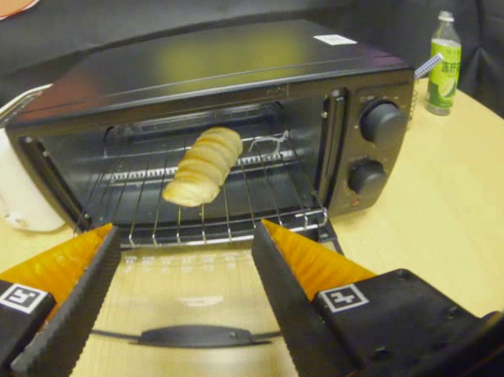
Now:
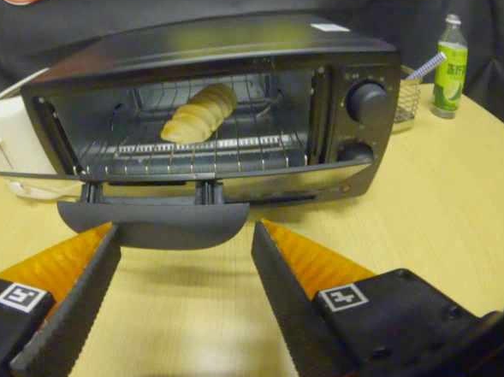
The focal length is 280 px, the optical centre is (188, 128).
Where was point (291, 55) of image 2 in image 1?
[305, 80]
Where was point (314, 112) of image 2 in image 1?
[327, 135]
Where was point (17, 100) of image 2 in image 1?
[1, 134]
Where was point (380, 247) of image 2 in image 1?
[390, 255]
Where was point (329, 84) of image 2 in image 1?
[343, 107]
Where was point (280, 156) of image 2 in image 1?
[283, 172]
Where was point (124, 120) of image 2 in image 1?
[116, 141]
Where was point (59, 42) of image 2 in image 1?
[39, 58]
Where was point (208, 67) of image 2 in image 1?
[217, 99]
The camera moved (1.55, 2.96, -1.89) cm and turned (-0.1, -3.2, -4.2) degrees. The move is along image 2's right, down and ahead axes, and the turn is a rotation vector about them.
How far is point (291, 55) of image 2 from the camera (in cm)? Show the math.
In image 1: (305, 80)
Lens distortion: too large to triangulate
Depth ≈ 18.1 cm
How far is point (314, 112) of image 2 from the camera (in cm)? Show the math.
In image 1: (327, 135)
Lens distortion: too large to triangulate
Depth ≈ 21.2 cm
